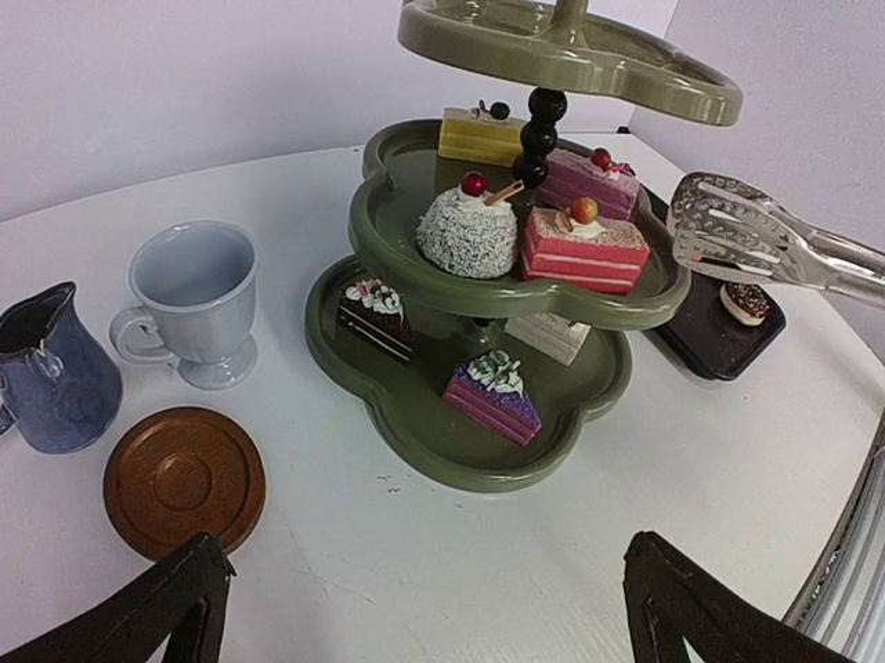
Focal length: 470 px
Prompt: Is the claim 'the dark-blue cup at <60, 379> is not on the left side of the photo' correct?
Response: No.

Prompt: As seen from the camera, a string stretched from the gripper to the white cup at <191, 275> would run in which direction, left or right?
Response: Left.

